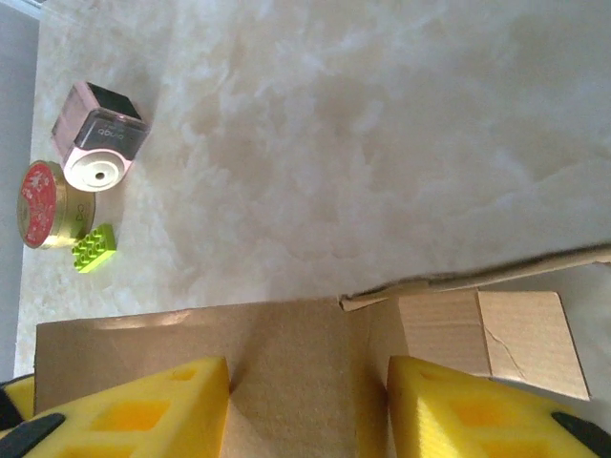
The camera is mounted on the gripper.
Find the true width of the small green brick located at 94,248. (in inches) 1.4 in
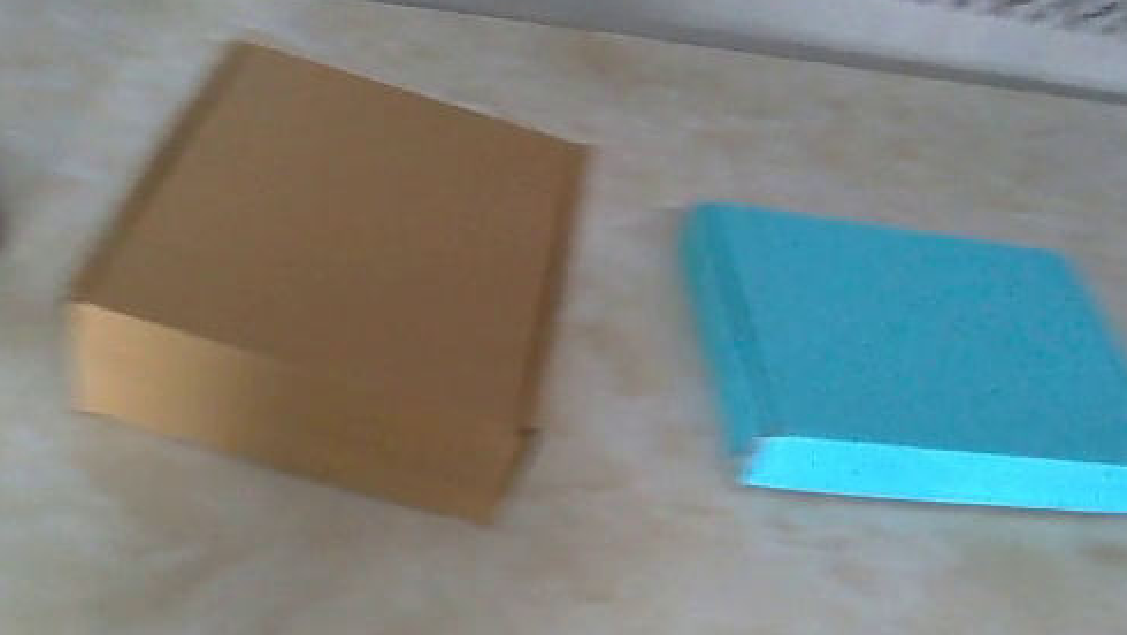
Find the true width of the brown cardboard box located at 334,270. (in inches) 5.9 in
